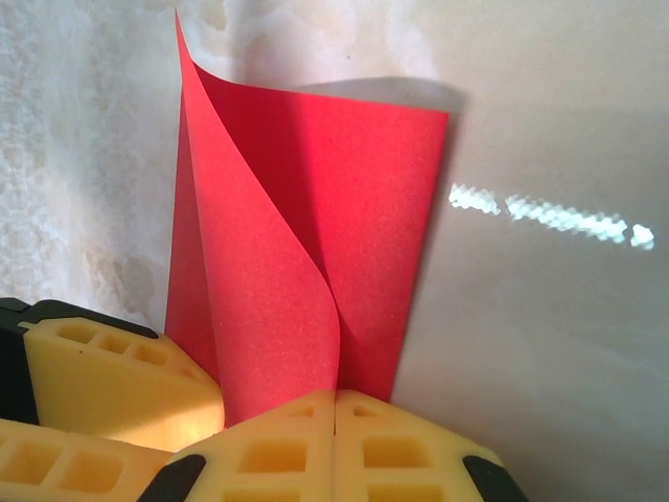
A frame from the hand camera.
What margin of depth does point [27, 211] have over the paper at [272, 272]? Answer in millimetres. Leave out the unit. 176
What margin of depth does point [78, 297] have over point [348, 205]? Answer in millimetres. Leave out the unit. 135
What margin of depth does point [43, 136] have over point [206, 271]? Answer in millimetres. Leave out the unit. 113
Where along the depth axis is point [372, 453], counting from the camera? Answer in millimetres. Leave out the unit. 71
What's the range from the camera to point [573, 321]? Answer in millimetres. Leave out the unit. 61
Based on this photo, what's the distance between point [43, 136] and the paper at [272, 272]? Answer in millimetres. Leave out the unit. 214
